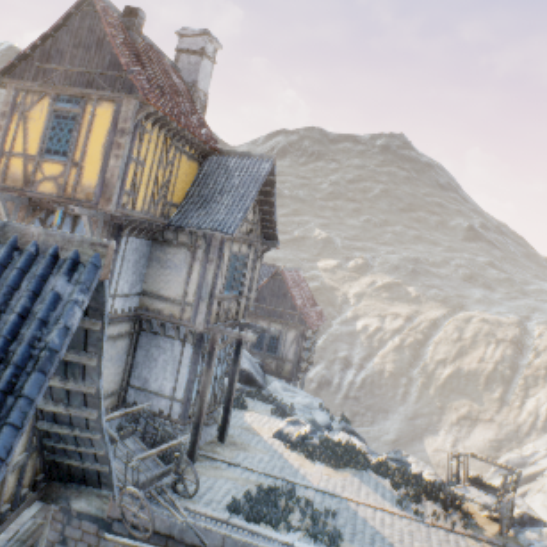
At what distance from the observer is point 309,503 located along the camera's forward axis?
17541mm

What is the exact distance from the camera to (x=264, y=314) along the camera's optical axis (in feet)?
113

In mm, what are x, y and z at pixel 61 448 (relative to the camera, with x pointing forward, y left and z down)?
(6895, 2422, 1896)

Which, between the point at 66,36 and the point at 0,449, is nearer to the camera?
the point at 0,449

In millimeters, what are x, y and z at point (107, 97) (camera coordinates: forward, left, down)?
(14410, 4446, -4714)

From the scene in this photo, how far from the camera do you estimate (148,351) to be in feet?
63.5

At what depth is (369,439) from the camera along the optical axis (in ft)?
177

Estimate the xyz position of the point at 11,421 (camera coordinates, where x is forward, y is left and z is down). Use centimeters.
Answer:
(392, 172, 92)

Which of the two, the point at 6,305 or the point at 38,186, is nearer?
the point at 6,305

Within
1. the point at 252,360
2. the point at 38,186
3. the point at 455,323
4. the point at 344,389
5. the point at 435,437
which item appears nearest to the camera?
the point at 38,186

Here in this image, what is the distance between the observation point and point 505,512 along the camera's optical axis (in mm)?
18746

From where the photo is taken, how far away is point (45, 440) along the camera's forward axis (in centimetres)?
675

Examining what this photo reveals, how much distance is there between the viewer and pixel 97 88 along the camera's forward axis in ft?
47.9

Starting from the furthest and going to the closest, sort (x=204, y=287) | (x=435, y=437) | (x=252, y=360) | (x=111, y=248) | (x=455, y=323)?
(x=455, y=323) > (x=435, y=437) > (x=252, y=360) > (x=204, y=287) > (x=111, y=248)

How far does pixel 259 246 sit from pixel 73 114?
951 cm

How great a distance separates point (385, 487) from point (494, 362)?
1845 inches

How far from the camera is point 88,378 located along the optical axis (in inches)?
231

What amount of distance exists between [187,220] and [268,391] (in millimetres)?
13547

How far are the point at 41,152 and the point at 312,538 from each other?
39.6ft

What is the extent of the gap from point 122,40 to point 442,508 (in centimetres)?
1717

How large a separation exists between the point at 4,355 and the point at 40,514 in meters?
3.31

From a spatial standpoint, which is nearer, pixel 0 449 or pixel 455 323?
pixel 0 449

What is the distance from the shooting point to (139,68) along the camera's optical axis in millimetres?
15212
